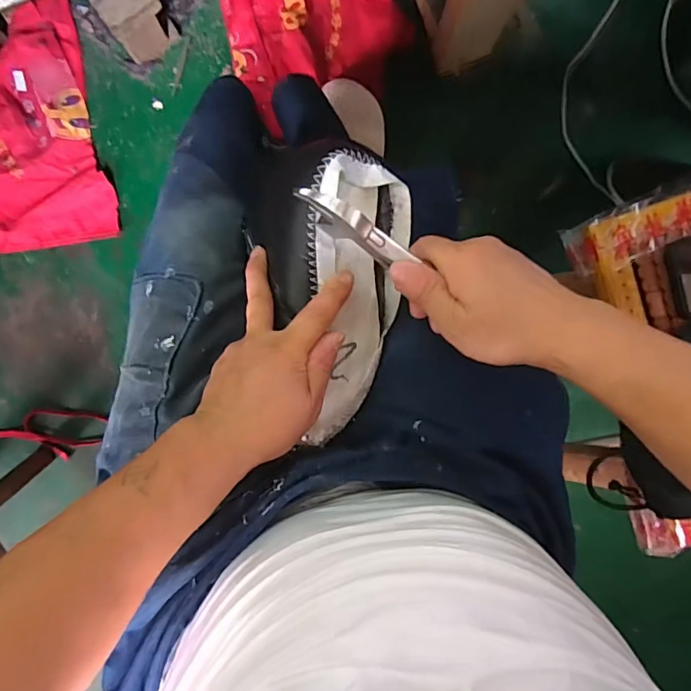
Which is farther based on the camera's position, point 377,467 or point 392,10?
point 392,10

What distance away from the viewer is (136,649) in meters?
0.35

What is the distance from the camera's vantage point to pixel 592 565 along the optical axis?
941 mm

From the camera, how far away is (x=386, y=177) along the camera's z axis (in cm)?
37.4

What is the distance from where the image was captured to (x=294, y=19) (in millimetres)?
872

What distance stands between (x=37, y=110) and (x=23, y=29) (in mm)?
127

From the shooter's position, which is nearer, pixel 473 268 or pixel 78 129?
pixel 473 268

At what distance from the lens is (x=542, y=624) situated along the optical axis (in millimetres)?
246

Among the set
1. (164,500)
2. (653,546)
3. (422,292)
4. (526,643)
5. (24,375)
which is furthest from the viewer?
(24,375)

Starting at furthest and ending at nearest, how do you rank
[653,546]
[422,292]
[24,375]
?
[24,375] → [653,546] → [422,292]

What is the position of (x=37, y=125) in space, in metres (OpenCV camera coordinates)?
(-0.534, -0.378, 0.869)

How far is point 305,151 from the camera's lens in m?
0.42

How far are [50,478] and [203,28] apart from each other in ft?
2.72

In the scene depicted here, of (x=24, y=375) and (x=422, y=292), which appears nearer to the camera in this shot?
(x=422, y=292)

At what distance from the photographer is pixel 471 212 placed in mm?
961

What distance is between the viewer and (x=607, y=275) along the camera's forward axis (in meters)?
0.51

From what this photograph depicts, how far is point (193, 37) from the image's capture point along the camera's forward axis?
2.936 ft

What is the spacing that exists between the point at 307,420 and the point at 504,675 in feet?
0.64

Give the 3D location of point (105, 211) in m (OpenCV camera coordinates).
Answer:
(-0.433, -0.238, 0.896)

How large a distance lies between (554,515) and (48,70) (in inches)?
40.30

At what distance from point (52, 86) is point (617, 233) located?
0.92 meters

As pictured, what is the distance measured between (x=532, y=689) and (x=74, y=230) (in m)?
0.96

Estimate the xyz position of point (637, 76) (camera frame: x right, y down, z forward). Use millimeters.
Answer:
(470, -430, 855)
